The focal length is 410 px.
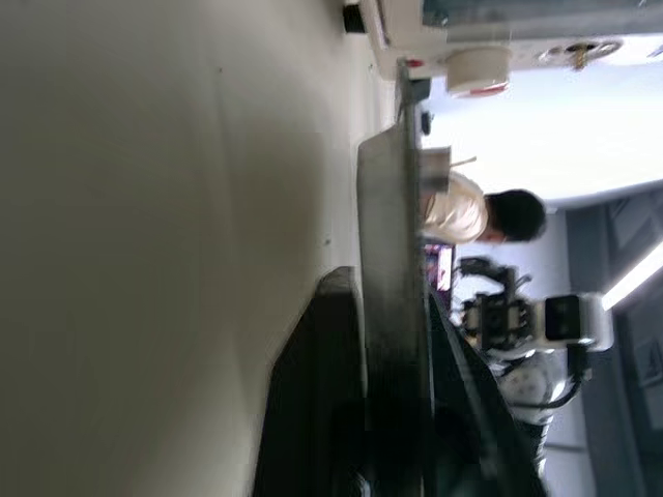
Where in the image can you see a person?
(487, 212)

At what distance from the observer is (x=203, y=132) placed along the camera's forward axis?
3.51 inches

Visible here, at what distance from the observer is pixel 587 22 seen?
206 mm

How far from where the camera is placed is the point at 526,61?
0.24 m

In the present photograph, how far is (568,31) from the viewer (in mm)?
212

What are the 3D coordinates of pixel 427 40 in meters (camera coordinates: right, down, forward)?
(0.052, -0.113, 0.216)

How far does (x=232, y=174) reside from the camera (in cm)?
10.0

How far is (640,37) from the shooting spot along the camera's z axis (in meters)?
0.21

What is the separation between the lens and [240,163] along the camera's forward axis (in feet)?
0.34

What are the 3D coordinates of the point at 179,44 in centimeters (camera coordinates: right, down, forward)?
(-3.0, -4.1, 8.1)

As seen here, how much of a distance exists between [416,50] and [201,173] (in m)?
0.18

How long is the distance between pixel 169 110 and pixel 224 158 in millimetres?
20

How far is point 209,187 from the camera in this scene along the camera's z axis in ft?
0.30

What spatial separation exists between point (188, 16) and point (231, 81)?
0.70 inches
